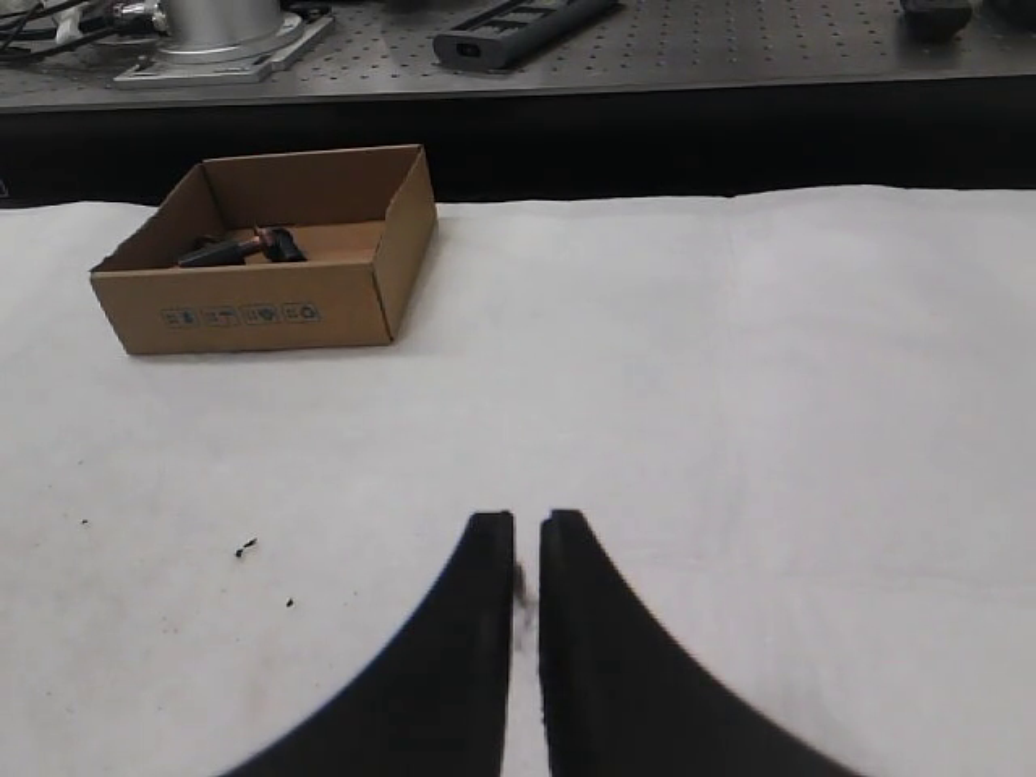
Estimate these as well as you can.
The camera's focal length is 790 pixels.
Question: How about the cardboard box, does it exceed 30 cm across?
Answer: No.

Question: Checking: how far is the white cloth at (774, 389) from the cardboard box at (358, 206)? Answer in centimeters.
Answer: They're about 29.2 cm apart.

